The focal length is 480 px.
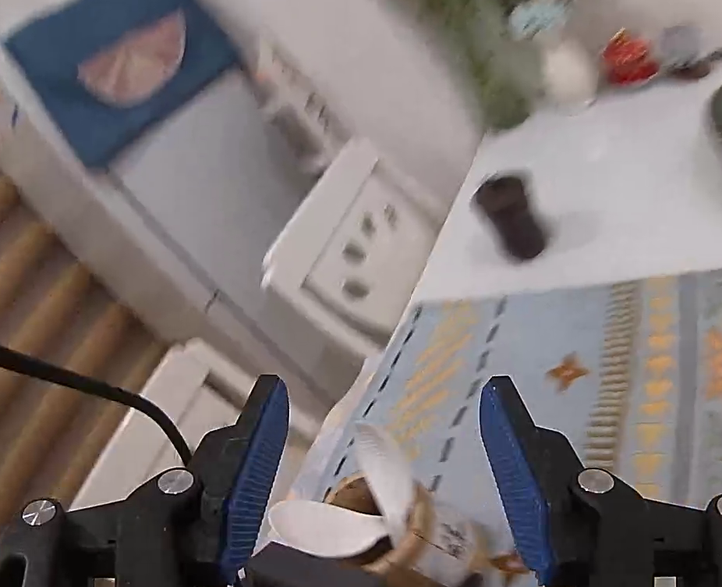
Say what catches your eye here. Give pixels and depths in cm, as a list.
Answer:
- dark cup (509, 213): 53.8 cm
- paddles (385, 464): 29.5 cm
- holder (420, 538): 27.7 cm

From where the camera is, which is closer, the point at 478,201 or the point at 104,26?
the point at 478,201

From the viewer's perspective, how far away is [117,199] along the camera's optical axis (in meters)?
0.91

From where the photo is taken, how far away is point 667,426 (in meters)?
0.32

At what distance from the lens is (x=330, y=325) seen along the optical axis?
677 millimetres

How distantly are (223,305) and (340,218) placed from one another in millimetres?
467

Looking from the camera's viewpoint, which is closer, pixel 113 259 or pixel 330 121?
pixel 330 121

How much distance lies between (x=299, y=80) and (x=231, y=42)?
351 millimetres

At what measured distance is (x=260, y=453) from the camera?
9.7cm

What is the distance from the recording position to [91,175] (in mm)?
863

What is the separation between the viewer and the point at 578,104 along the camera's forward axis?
0.76 metres

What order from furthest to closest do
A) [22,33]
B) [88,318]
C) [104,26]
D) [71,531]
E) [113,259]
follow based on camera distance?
[88,318] → [113,259] → [104,26] → [22,33] → [71,531]

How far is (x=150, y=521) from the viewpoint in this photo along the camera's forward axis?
70 millimetres

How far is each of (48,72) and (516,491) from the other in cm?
106.6

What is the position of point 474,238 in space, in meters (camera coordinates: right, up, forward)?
(0.164, 0.079, 0.682)

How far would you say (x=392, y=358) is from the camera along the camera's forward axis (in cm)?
59.5

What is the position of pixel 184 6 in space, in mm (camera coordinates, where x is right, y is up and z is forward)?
(-442, 695, 975)

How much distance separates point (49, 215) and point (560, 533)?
1.42m
